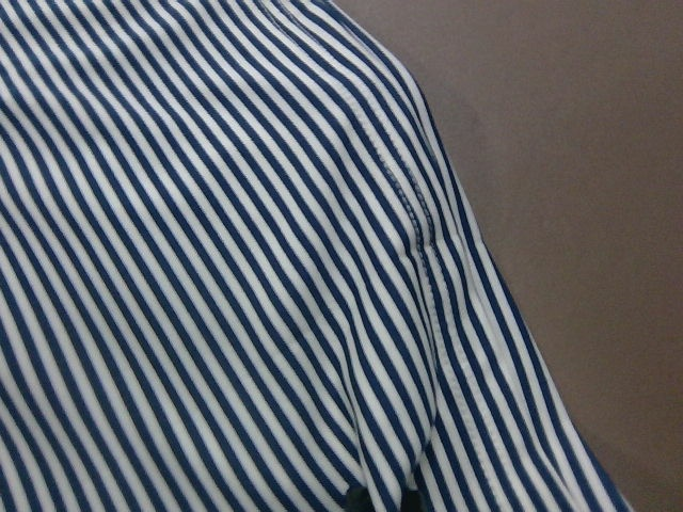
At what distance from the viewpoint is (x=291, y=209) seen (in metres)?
0.170

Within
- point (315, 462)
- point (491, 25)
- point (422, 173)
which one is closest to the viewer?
point (315, 462)

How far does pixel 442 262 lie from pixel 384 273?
2.1 centimetres

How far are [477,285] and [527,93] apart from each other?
0.089 m

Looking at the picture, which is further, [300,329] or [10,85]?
[10,85]

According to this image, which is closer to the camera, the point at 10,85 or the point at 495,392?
the point at 495,392

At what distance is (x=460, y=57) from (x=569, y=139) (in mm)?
56

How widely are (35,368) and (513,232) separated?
0.553 feet

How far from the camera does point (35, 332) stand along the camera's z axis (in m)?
0.159

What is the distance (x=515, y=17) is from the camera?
0.216 meters

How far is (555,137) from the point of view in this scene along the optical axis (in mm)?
197

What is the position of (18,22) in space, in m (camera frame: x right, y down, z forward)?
(-0.131, -0.094, 0.198)

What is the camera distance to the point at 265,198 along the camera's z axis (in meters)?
0.172

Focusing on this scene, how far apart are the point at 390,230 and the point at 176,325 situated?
0.077 metres

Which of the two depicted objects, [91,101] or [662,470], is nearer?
[662,470]

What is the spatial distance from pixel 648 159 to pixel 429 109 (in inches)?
3.55

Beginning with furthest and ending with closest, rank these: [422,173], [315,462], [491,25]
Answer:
[491,25]
[422,173]
[315,462]

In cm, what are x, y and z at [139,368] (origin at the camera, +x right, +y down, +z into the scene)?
(-6.5, 3.6, 15.6)

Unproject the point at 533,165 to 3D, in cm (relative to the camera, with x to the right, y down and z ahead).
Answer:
(7.4, -3.5, 19.2)

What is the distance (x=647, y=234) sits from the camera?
184 mm

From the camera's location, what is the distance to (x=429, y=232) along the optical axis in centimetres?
17.0

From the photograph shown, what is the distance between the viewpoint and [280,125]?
0.180 meters

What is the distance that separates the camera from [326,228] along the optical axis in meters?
0.169
